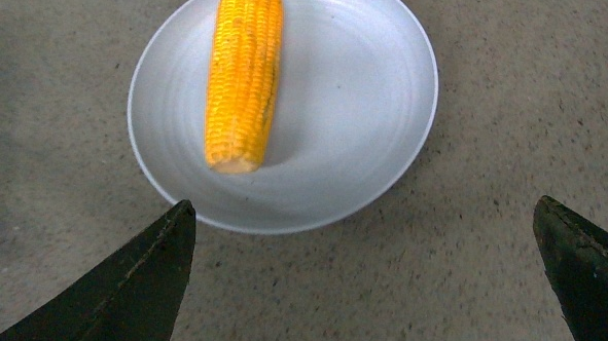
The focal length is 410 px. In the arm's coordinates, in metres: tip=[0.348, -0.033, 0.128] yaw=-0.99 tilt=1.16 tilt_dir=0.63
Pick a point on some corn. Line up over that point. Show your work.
Corn: pixel (243, 76)
Where the gripper would land: (367, 329)
Offset right in the picture ≈ -0.077 m
Offset up in the picture ≈ 0.143 m
Picture right, in the arm's axes = (cos(yaw), sin(yaw)) = (cos(-0.99), sin(-0.99)) = (0.549, -0.836)
Picture up, in the arm's axes = (-sin(yaw), cos(yaw)) = (0.836, 0.549)
Move = offset right × picture right + offset up × picture up = -0.077 × (0.549, -0.836) + 0.143 × (0.836, 0.549) = (0.077, 0.143) m
Target = tip + move = (0.348, -0.033) + (0.077, 0.143) = (0.425, 0.110) m
Distance to move = √(0.077² + 0.143²) = 0.162 m
Lined up before the move (within 0.02 m)? 0.162 ≥ 0.02, so no
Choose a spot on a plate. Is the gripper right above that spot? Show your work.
Plate: pixel (357, 98)
Where the gripper would land: (367, 329)
Offset right in the picture ≈ -0.001 m
Offset up in the picture ≈ 0.153 m
Picture right, in the arm's axes = (cos(yaw), sin(yaw)) = (cos(-0.99), sin(-0.99)) = (0.549, -0.836)
Picture up, in the arm's axes = (-sin(yaw), cos(yaw)) = (0.836, 0.549)
Move = offset right × picture right + offset up × picture up = -0.001 × (0.549, -0.836) + 0.153 × (0.836, 0.549) = (0.127, 0.085) m
Target = tip + move = (0.348, -0.033) + (0.127, 0.085) = (0.475, 0.052) m
Distance to move = √(0.127² + 0.085²) = 0.153 m
Lined up (within 0.02 m)? 0.153 ≥ 0.02, so no
